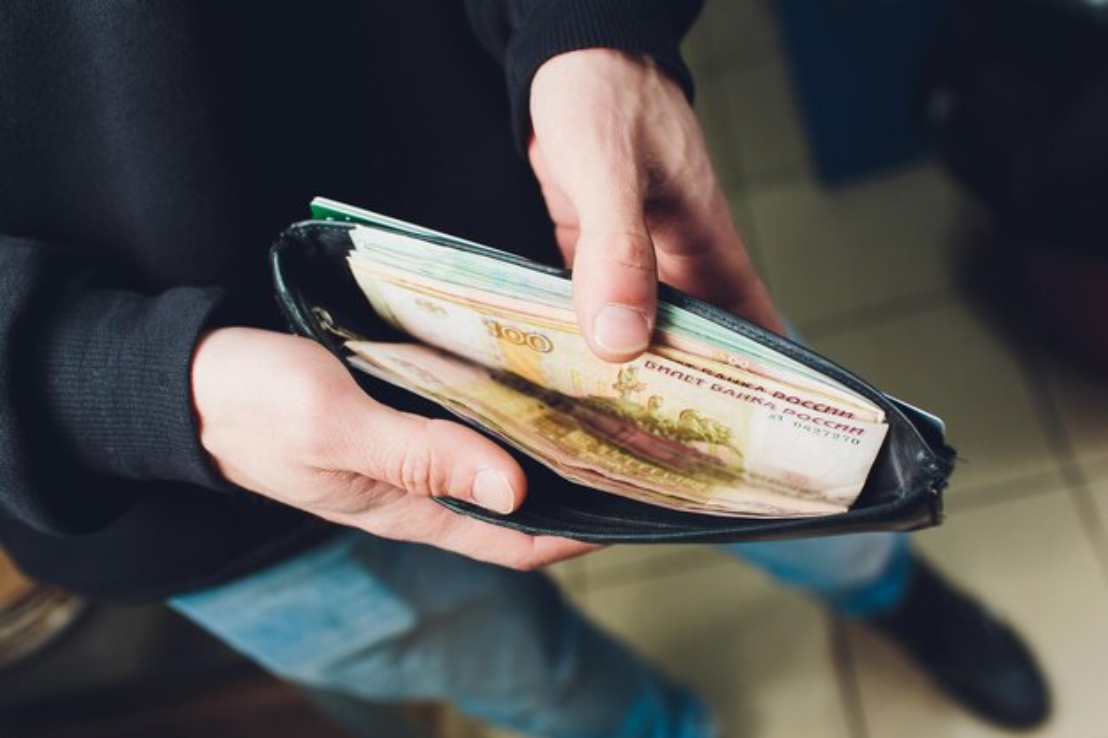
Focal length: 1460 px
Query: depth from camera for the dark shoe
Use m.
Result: 1.49
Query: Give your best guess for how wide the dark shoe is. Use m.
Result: 0.09
